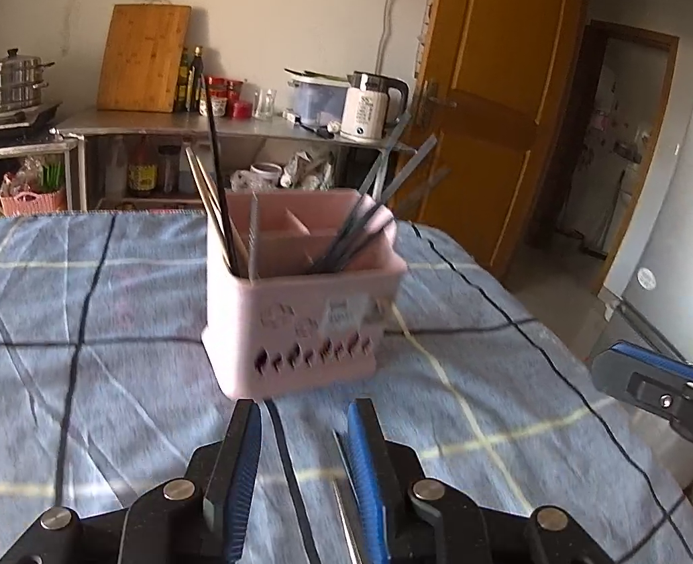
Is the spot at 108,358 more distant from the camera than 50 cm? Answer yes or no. No
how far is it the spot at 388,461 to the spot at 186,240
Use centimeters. 49.3 cm
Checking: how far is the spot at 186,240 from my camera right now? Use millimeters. Depth: 517 mm.
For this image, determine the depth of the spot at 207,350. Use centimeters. Approximately 35.1 cm.
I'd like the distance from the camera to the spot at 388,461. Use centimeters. It's roughly 8.7 cm from the lens.
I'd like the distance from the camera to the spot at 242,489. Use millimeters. It's 83 mm away.
